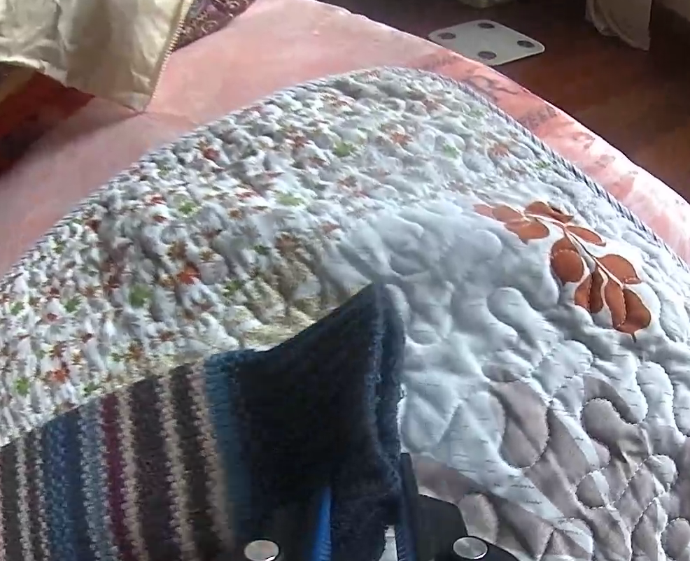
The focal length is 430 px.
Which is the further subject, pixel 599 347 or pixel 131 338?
pixel 131 338

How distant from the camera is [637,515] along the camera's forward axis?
0.373 feet

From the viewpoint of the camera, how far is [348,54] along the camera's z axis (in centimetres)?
33.5

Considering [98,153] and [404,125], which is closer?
[404,125]

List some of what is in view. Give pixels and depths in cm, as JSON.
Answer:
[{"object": "bedspread", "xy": [608, 406], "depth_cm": 13.8}, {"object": "white scale", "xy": [486, 40], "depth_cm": 108.6}]

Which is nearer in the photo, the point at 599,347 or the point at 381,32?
the point at 599,347

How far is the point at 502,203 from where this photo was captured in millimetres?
206

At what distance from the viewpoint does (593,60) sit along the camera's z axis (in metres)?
1.00

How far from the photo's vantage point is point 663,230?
7.64 inches

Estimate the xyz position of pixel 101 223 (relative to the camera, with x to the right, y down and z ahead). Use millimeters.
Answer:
(-161, -44, 254)

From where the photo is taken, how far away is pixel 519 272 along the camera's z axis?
173mm

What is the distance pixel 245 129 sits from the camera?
27.4 cm

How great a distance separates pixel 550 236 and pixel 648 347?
0.215 feet

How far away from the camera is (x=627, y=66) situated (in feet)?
3.20

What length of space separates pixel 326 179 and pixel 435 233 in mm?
74

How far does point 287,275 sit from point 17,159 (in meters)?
0.46

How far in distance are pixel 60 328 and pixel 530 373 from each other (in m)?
0.26

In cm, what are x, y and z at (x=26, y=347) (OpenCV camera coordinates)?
(-21.2, 3.3, 22.6)
